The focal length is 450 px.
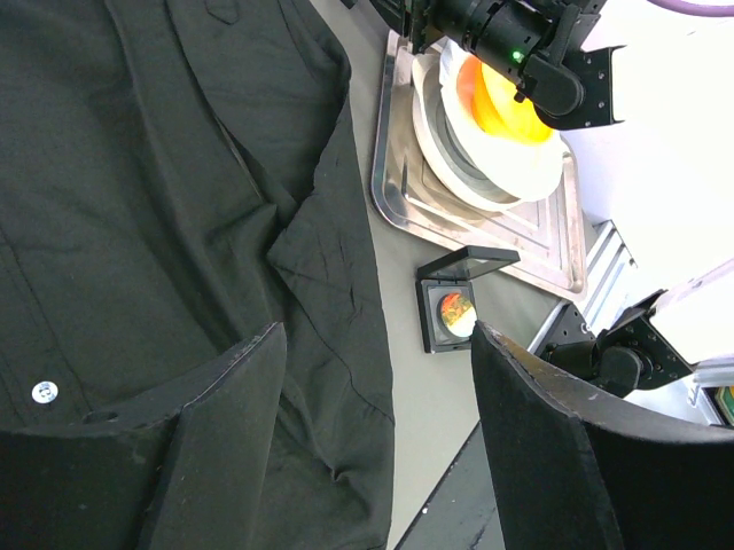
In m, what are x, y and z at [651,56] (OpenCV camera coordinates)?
(0.202, -0.159, 0.321)

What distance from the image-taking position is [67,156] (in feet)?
0.906

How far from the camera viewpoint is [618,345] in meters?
0.413

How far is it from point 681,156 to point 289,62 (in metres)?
0.524

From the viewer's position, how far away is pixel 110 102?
0.960ft

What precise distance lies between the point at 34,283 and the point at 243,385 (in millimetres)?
223

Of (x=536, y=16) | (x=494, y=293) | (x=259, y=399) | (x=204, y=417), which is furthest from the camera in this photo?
(x=494, y=293)

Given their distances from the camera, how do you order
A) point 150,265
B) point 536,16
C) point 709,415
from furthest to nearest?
point 709,415, point 536,16, point 150,265

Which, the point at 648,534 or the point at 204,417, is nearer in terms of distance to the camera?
the point at 648,534

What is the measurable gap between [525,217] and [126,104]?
45.2 centimetres

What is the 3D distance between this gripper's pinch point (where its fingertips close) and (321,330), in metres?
0.197

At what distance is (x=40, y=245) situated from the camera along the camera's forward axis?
25.9 cm

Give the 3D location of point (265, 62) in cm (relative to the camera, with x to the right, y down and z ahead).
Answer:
(-9.3, -18.4, 38.5)

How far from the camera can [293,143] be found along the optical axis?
37.6 cm

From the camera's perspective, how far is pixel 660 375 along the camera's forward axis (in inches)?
15.60

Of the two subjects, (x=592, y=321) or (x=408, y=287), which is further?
(x=592, y=321)

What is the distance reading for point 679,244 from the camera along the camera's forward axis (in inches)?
25.95

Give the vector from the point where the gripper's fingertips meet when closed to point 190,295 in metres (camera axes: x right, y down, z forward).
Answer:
(-0.122, -0.006, 0.148)

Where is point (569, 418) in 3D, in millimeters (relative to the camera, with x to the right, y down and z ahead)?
(31, 23, 71)

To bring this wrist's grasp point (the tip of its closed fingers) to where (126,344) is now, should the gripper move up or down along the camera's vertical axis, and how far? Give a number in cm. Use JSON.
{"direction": "down", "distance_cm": 2.3}

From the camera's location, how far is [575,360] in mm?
461

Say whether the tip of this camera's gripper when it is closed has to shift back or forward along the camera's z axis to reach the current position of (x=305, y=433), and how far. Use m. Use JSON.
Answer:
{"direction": "forward", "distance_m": 0.158}

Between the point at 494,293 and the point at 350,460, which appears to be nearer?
the point at 350,460

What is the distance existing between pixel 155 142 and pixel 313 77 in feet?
0.595

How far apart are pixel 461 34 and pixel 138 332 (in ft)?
1.210

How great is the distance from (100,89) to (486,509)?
0.455 metres

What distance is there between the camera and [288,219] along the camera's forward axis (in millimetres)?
349
